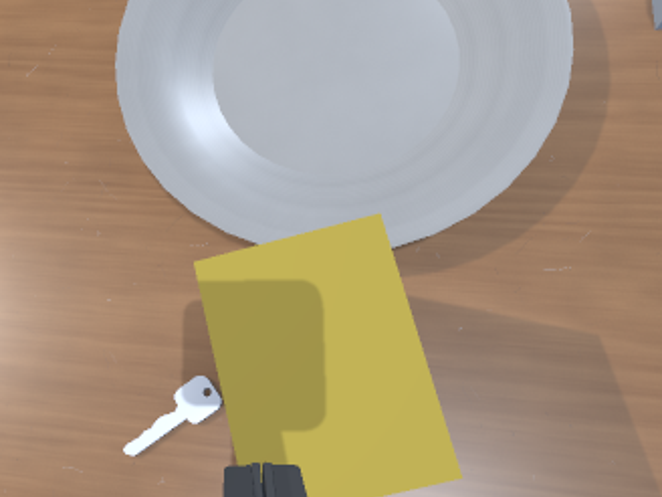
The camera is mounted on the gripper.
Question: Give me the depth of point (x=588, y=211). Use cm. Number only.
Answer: 32

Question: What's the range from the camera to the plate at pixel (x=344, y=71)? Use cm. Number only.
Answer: 34

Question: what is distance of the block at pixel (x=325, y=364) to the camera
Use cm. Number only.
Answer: 20

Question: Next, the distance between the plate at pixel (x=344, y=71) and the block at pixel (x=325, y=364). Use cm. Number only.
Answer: 19

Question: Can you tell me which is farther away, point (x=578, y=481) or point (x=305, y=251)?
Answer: point (x=578, y=481)

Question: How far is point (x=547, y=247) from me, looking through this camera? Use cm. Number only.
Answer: 32

